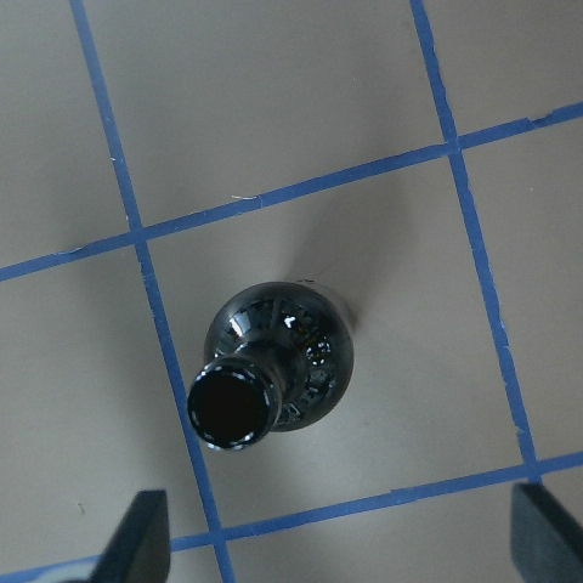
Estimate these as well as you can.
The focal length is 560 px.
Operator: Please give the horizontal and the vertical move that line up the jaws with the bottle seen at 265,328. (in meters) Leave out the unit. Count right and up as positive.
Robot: -0.025, 0.033
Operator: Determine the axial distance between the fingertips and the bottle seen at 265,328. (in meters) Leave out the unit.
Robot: 0.097
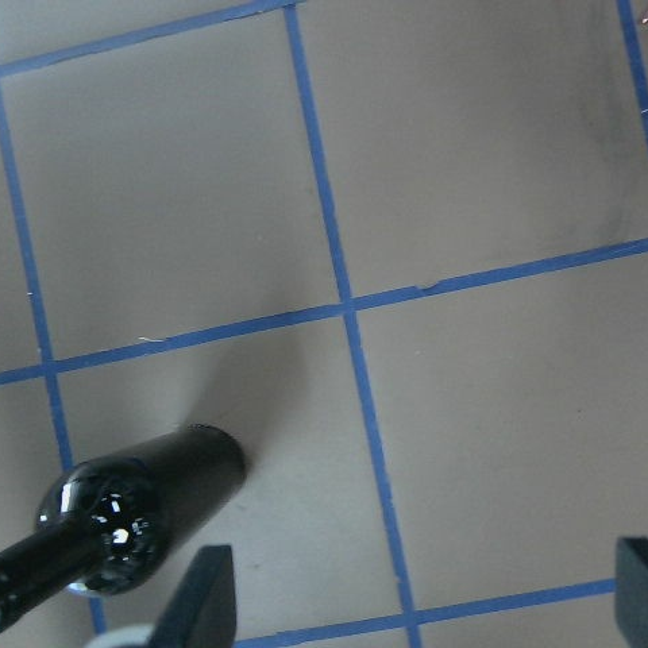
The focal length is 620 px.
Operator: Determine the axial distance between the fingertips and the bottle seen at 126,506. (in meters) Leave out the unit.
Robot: 0.156
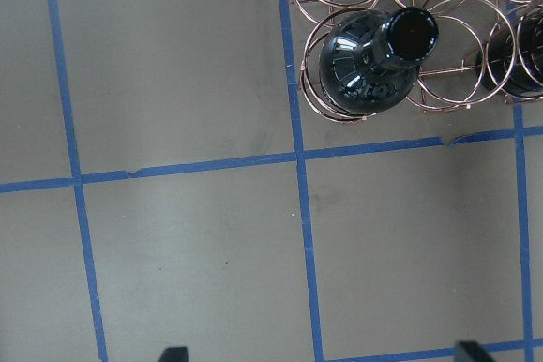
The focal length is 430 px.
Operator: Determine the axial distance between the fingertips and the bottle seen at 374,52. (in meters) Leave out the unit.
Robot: 0.105
